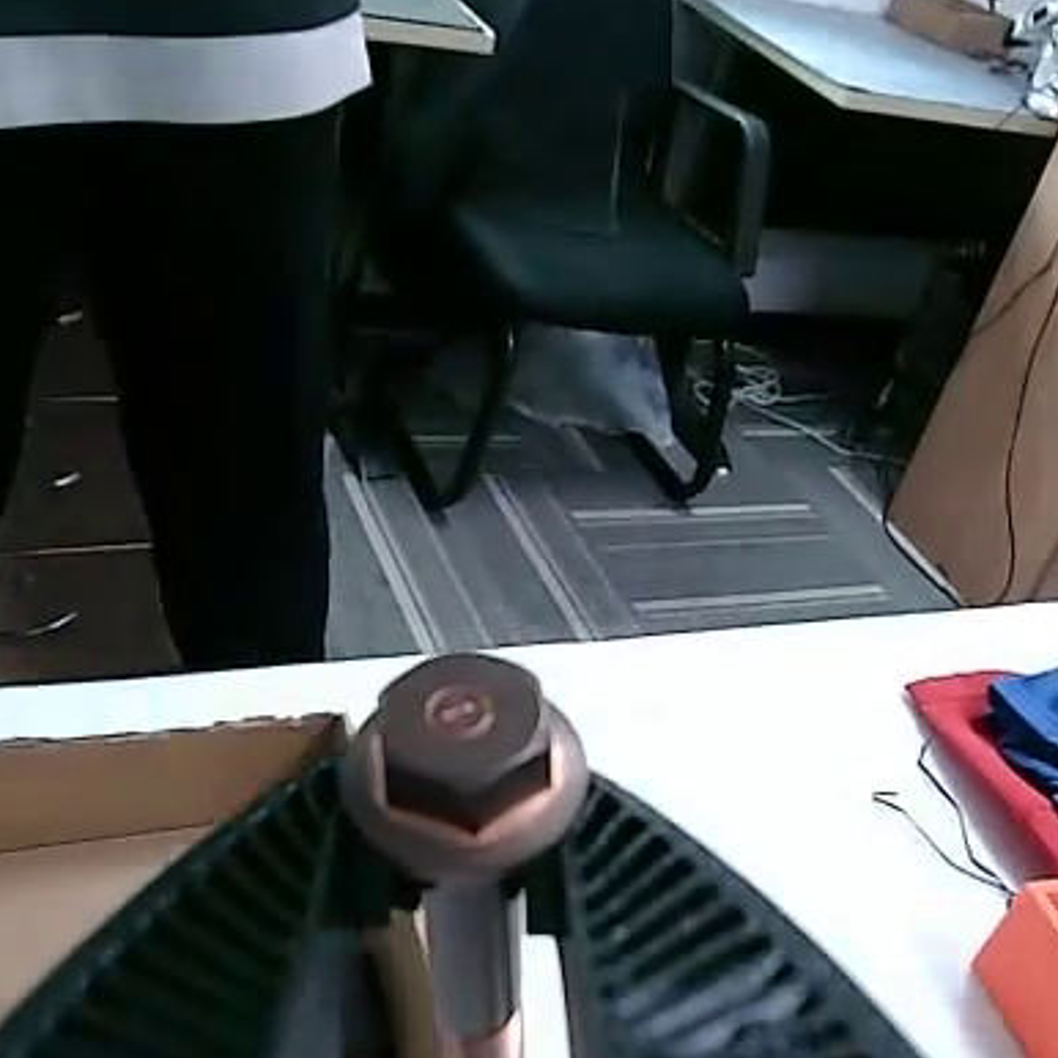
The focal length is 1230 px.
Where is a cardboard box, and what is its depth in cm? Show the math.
Position in the image: (963, 26)
Endpoints: (892, 2), (1006, 40)
Apparent size = sqrt((1006 - 892)**2 + (40 - 2)**2) = 120 px
Physical size ~ 21.5 cm
Depth = focal length * physical size / apparent size = 1230 * 21.5 / 120 = 220.4 cm
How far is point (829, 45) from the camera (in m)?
1.89
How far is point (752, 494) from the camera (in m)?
1.97
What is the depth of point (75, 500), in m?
1.22
